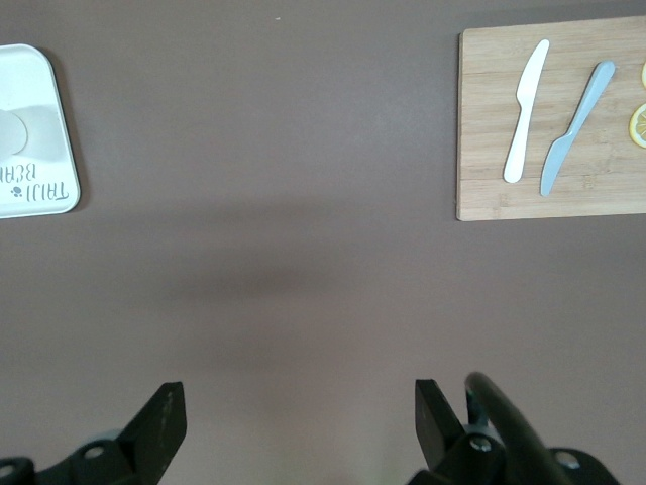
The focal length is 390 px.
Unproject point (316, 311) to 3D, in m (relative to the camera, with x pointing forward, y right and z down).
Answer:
(0.573, -0.013, 0.099)

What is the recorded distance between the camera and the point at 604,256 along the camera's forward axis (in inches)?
21.15

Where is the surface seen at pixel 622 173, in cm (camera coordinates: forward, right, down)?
(50.2, 38.5, -9.2)

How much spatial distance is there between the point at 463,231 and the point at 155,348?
48.8cm

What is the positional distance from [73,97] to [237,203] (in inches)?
10.30

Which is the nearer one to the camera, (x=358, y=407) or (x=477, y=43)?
(x=477, y=43)

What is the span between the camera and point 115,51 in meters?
0.508

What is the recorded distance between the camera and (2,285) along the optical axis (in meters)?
0.585

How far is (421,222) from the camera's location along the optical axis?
0.539 meters

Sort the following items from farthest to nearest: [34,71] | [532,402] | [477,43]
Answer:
1. [532,402]
2. [34,71]
3. [477,43]

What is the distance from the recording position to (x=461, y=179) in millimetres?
513

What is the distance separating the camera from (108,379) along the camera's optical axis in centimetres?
61.2

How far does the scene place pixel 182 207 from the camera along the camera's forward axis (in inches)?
21.60

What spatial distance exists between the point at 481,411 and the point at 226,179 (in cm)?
48.0

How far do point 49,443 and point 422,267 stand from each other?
0.670 m

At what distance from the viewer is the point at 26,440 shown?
0.643 metres

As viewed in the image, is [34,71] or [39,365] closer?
[34,71]
